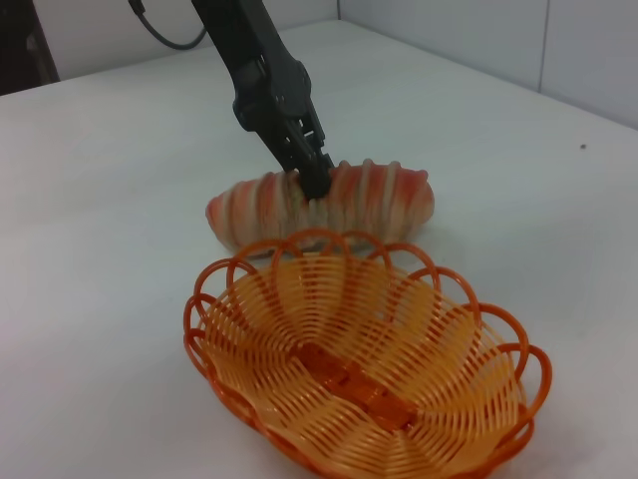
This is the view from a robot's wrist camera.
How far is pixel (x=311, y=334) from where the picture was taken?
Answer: 0.32 metres
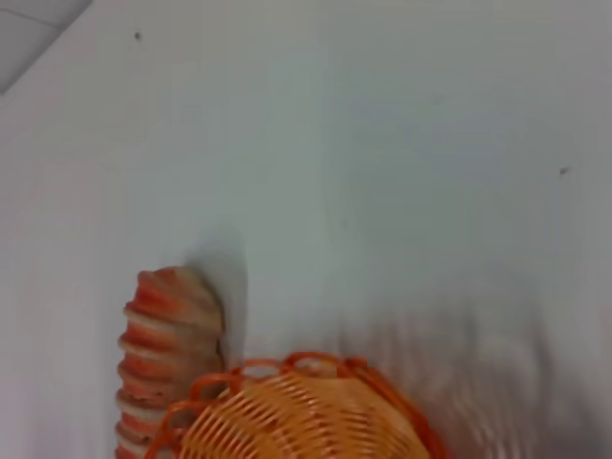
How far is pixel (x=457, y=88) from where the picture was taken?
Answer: 0.22 metres
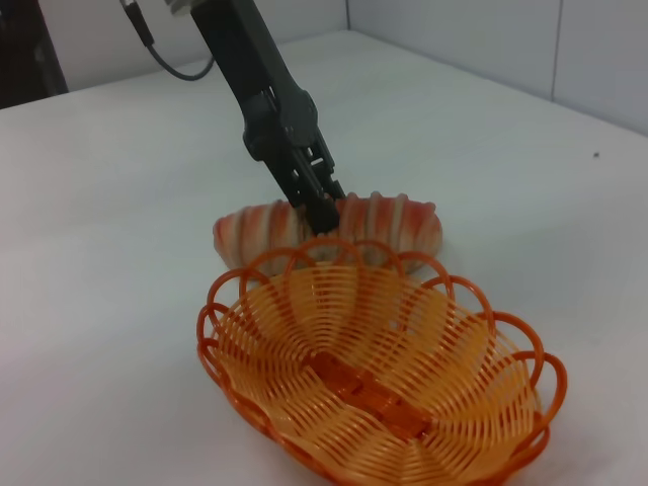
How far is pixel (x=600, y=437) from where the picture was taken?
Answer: 0.27 metres
